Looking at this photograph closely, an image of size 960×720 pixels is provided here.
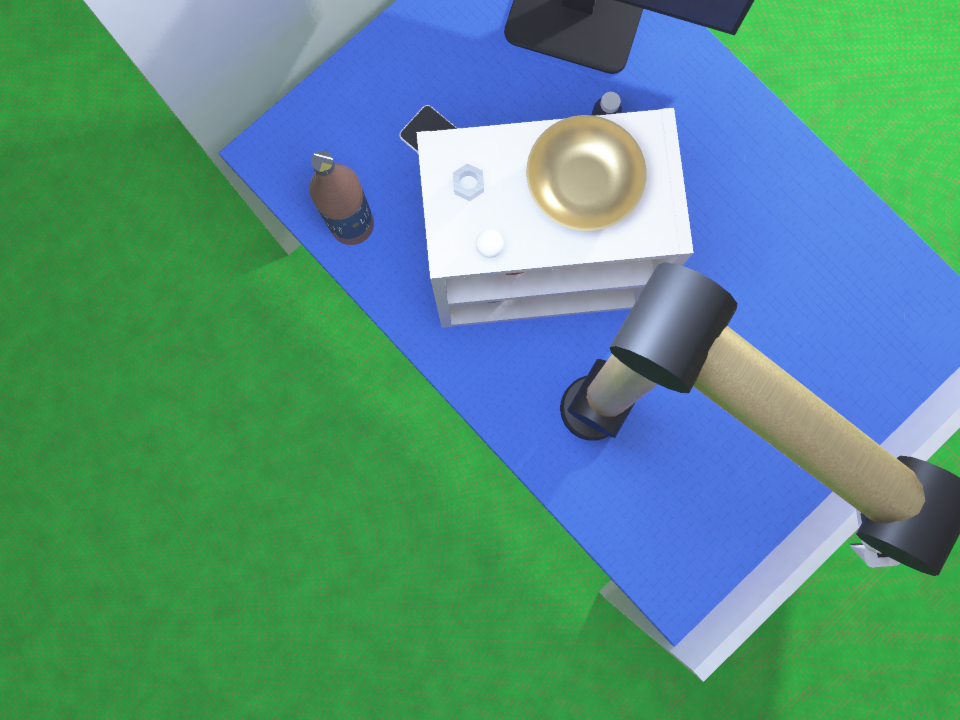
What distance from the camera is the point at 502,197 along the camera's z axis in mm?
1213

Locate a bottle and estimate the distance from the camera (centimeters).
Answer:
(340, 200), 137.4 centimeters

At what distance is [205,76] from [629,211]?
0.79 metres

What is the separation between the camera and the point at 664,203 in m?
1.21

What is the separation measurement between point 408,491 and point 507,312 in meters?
0.99

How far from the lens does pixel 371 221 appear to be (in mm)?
1549

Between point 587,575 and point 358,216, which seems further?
point 587,575

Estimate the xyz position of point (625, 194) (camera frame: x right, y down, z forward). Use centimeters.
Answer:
(18.6, -21.2, 119.9)

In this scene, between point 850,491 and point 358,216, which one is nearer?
point 850,491

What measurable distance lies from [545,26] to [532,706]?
63.24 inches

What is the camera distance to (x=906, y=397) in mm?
1543

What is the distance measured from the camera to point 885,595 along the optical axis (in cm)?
237.3

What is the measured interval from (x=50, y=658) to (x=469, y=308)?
61.78 inches

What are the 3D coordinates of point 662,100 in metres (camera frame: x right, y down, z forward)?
(0.314, -0.447, 1.614)

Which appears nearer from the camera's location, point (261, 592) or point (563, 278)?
point (563, 278)

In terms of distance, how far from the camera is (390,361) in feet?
8.06

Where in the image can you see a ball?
(489, 243)

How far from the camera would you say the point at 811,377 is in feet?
5.08

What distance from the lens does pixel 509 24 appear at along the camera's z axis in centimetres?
162.2
